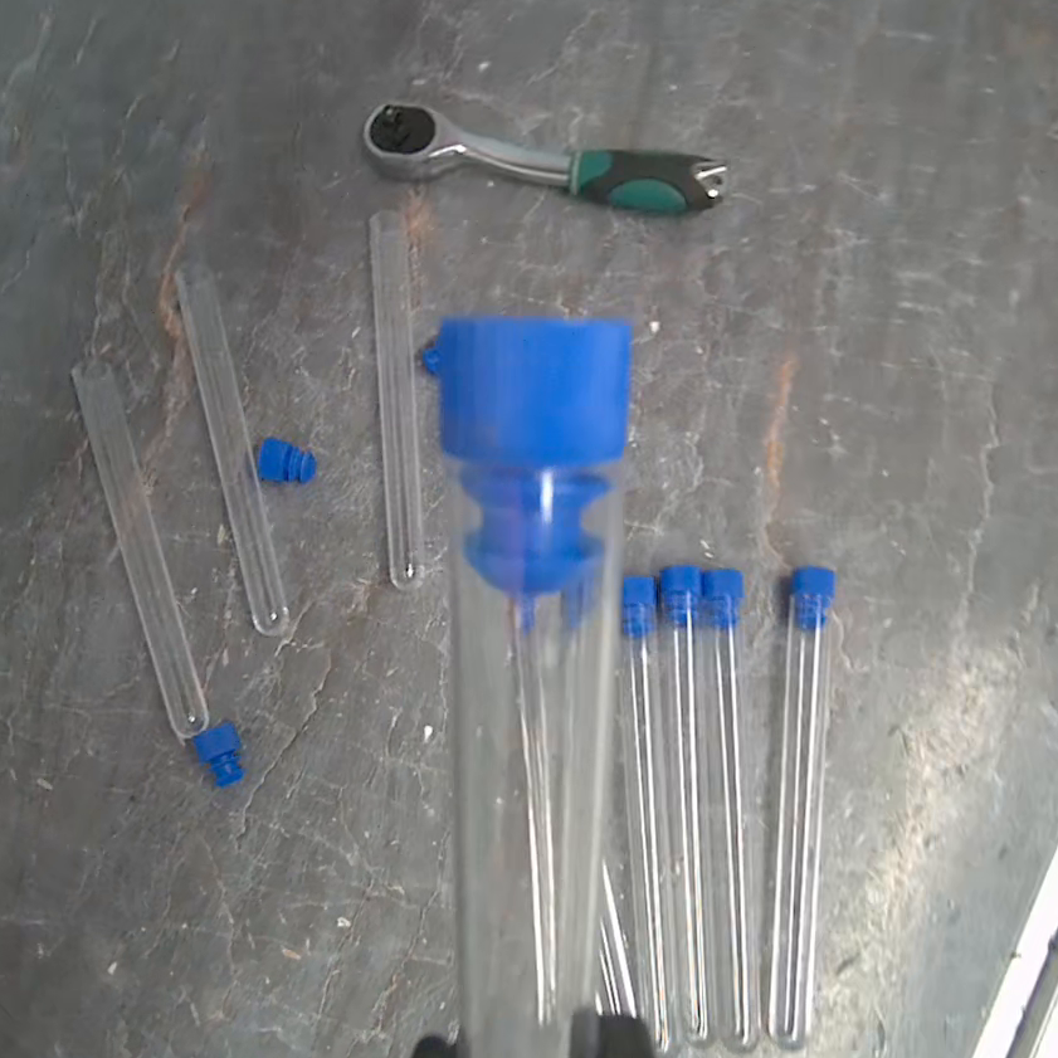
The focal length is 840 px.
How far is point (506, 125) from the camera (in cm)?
37.2
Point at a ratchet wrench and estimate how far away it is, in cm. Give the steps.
Position in the image: (415, 142)
Edge pixels: (364, 134), (718, 198)
Apparent size = sqrt((718 - 364)^2 + (198 - 134)^2) = 360 px
Actual size: about 15.1 cm
Depth = focal length * actual size / apparent size = 840 * 15.1 / 360 = 35.2 cm
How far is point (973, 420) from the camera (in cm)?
33.9
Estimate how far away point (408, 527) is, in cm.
33.4
